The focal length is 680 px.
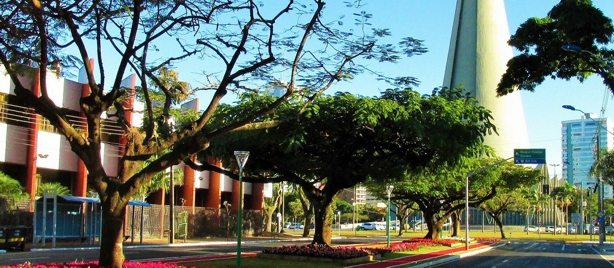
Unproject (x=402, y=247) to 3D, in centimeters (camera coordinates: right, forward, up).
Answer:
(516, 3652, -611)

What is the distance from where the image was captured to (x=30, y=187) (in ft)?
142

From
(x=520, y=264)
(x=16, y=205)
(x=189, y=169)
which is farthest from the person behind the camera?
(x=189, y=169)

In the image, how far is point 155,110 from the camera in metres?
20.3

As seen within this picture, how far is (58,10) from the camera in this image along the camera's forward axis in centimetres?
1392

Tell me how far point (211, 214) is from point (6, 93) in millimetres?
21050

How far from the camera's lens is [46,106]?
1513cm

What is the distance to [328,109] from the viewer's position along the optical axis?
25.2m

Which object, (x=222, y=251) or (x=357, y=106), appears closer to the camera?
(x=357, y=106)

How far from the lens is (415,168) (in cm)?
2880

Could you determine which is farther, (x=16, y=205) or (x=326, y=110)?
(x=16, y=205)

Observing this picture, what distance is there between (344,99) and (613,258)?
21.5 metres

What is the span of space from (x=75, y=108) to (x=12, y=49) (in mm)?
33075

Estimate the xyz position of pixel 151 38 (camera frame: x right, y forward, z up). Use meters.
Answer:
(-3.57, 15.66, 2.20)

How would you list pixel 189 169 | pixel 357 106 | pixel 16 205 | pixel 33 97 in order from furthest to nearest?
pixel 189 169 > pixel 16 205 > pixel 357 106 > pixel 33 97

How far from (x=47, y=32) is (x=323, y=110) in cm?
1164

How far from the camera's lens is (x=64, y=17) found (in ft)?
46.0

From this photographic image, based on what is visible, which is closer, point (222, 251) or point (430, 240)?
point (222, 251)

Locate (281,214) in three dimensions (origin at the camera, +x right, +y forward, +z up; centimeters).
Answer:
(-294, 7990, -938)

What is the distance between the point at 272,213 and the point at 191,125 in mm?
61755

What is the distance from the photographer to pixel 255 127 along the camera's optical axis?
57.3 feet

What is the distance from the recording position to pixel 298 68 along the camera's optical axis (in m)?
17.3

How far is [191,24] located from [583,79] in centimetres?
1931
